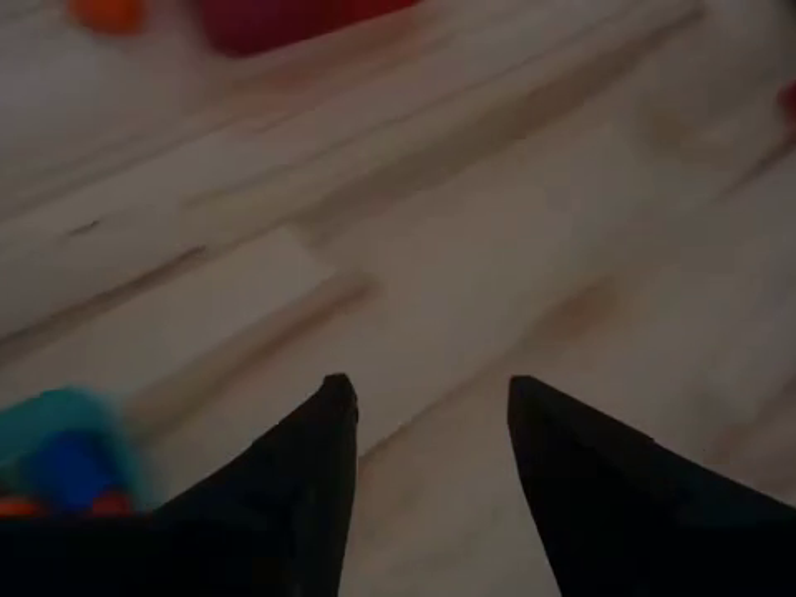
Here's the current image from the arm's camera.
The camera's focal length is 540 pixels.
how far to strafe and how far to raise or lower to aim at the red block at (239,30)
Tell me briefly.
It needs 3.9 inches to the left and 3.9 inches up.

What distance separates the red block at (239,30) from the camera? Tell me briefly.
Its depth is about 12.4 inches.

